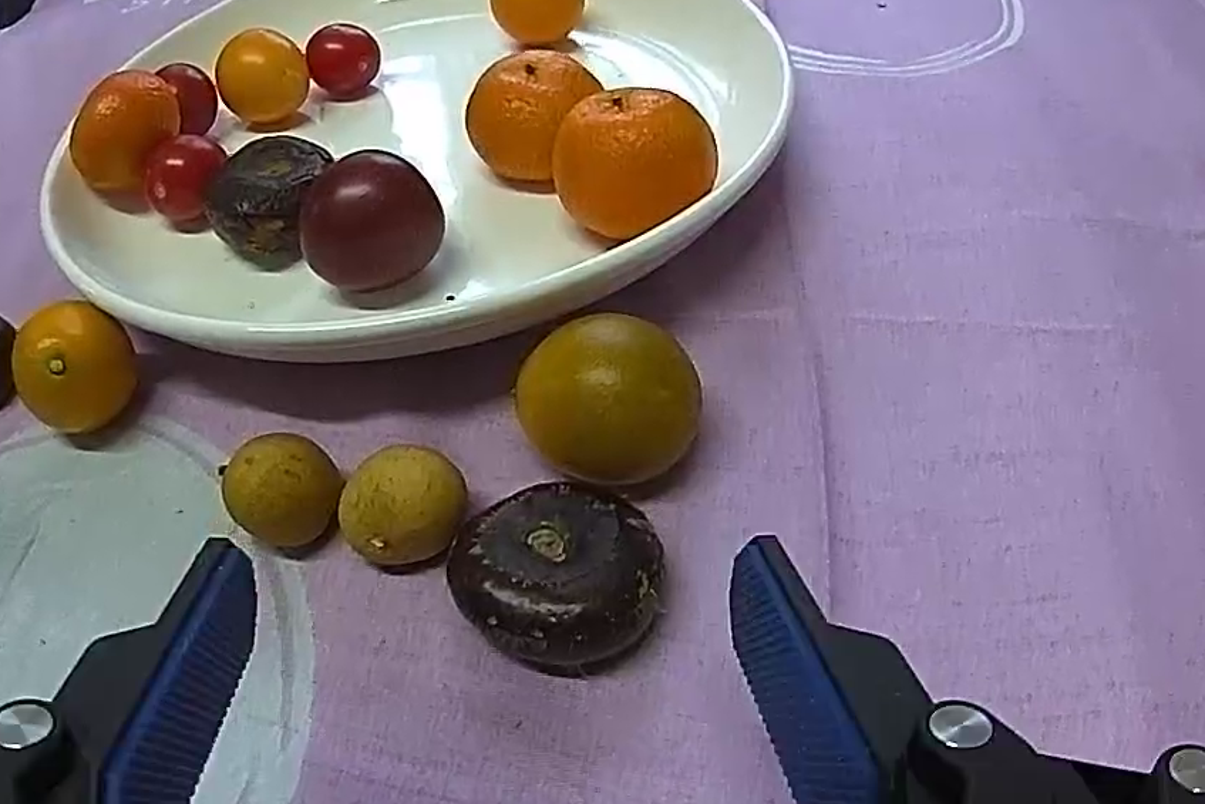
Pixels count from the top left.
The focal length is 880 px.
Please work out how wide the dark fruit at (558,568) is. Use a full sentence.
A grasp on the dark fruit at (558,568) requires a jaw opening of about 39 millimeters.
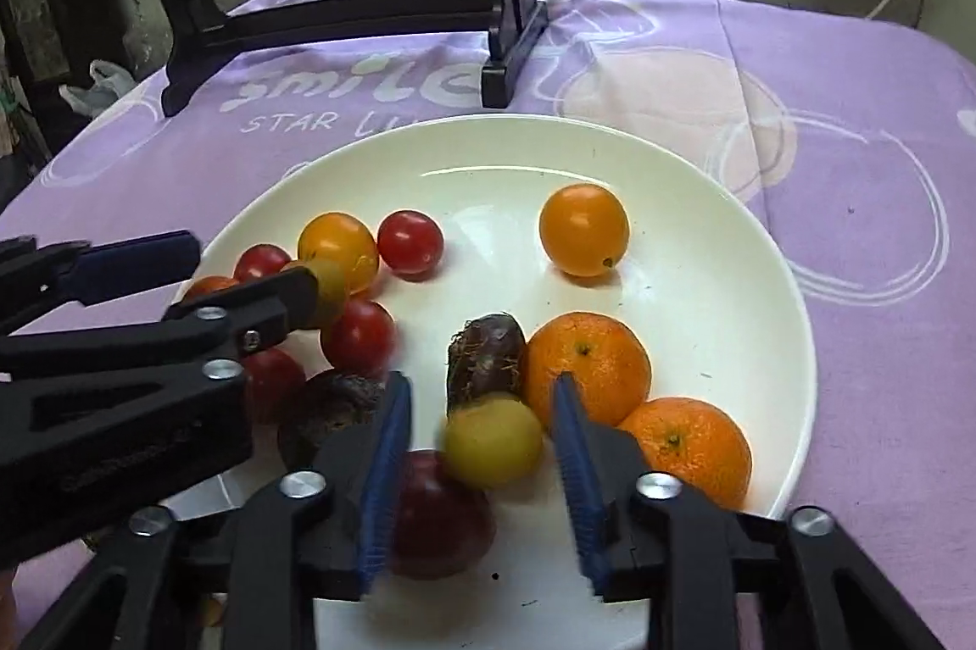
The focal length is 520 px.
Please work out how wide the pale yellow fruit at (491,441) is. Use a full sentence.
A grasp on the pale yellow fruit at (491,441) requires a jaw opening of about 28 millimeters.
